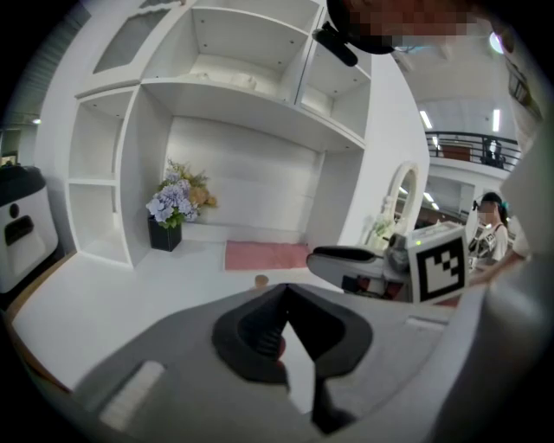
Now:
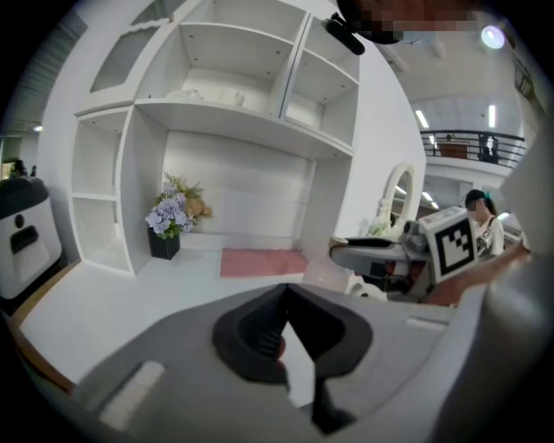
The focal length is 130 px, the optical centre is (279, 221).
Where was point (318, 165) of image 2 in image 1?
[326, 158]
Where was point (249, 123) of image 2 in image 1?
[262, 108]
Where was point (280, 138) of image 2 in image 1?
[291, 126]
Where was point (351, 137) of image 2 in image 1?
[364, 129]
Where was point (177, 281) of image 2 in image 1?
[178, 274]
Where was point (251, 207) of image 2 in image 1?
[257, 198]
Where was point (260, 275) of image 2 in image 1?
[267, 269]
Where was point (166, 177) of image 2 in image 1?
[169, 164]
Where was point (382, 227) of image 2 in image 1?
[386, 224]
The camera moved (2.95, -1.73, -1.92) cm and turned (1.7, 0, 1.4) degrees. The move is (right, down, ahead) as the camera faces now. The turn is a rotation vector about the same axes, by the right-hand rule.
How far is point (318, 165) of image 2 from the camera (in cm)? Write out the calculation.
Same point in image 1: (326, 158)
Lens distortion: too large to triangulate
Depth by eye ≈ 58.3 cm
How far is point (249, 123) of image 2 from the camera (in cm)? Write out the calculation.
Same point in image 1: (262, 108)
Lens distortion: too large to triangulate
Depth by eye ≈ 30.9 cm
